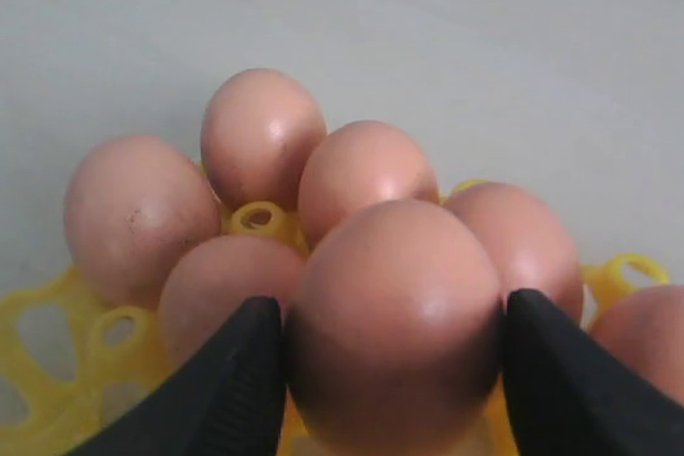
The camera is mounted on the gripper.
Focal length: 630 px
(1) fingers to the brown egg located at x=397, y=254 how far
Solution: My estimate: 2.3 cm.
